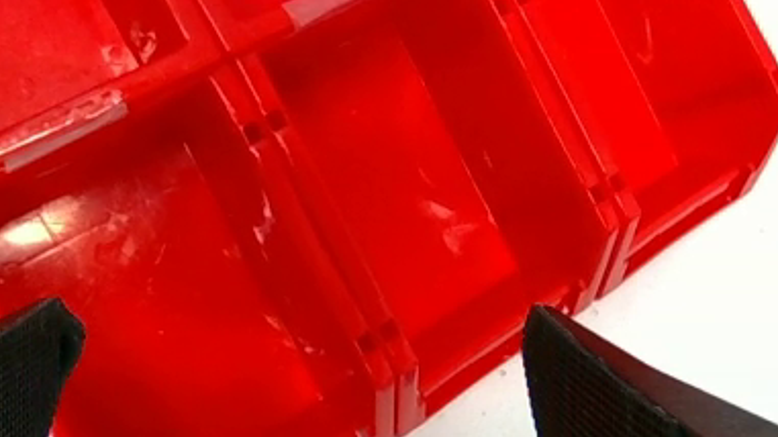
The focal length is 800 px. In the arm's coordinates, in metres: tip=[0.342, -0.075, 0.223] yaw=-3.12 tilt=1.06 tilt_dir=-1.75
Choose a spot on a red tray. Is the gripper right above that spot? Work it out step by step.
Red tray: pixel (170, 115)
Spot straight below the gripper: (155, 325)
Error right in the image ≈ -0.003 m
Error up in the image ≈ 0.080 m
Image right, in the arm's axes = (cos(yaw), sin(yaw)) = (cos(-3.12), sin(-3.12)) = (-1.000, -0.022)
Image up, in the arm's axes = (-sin(yaw), cos(yaw)) = (0.022, -1.000)
Move = error right × image right + error up × image up = -0.003 × (-1.000, -0.022) + 0.080 × (0.022, -1.000) = (0.005, -0.080) m
Goal = tip + move = (0.342, -0.075) + (0.005, -0.080) = (0.347, -0.155) m
Length of the move = √(0.005² + (-0.080)²) = 0.080 m
Lined up (within 0.02 m)? 0.080 ≥ 0.02, so no
